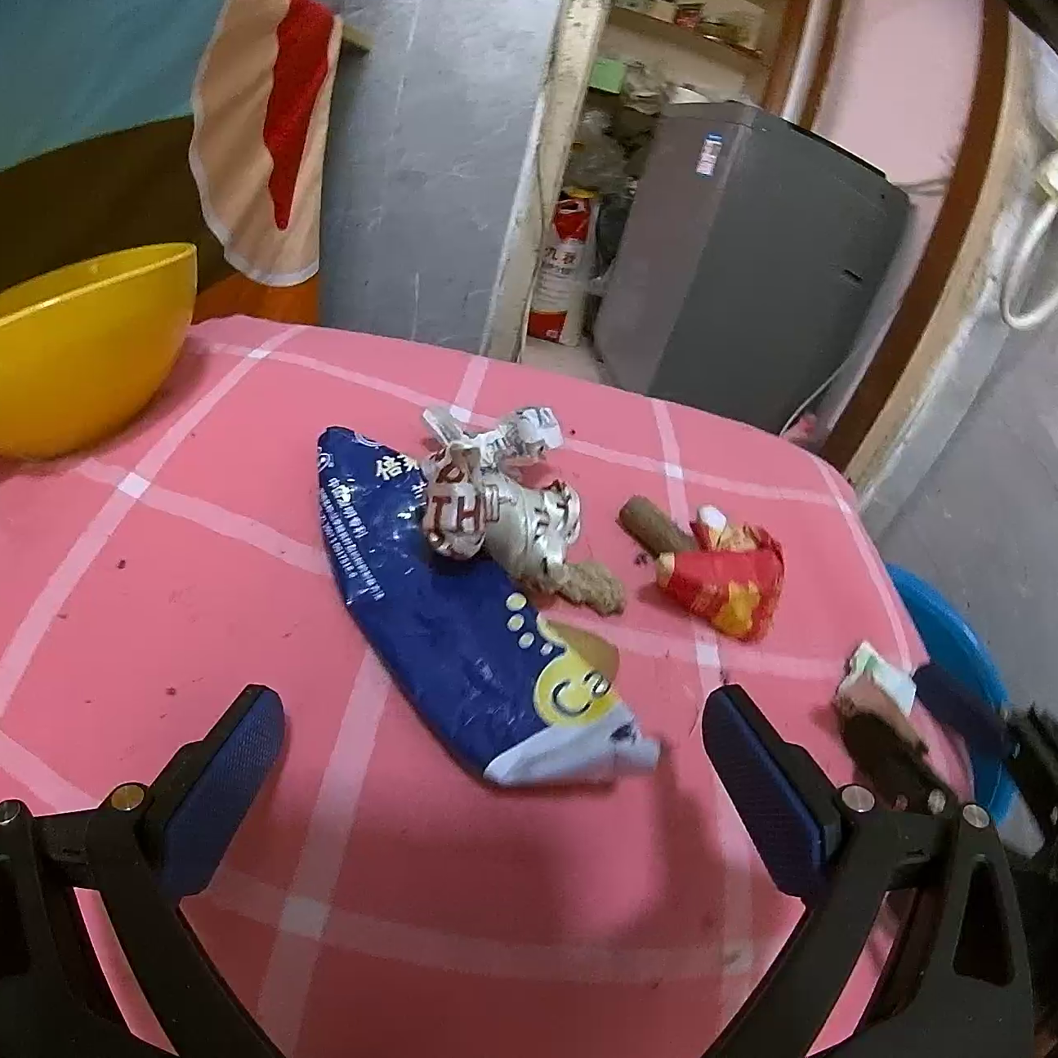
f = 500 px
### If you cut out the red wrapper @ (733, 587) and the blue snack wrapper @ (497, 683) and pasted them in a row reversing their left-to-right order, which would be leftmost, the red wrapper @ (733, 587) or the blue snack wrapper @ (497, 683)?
The red wrapper

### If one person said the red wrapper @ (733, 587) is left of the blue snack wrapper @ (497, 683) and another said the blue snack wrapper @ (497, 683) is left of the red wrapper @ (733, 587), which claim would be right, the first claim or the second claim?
The second claim

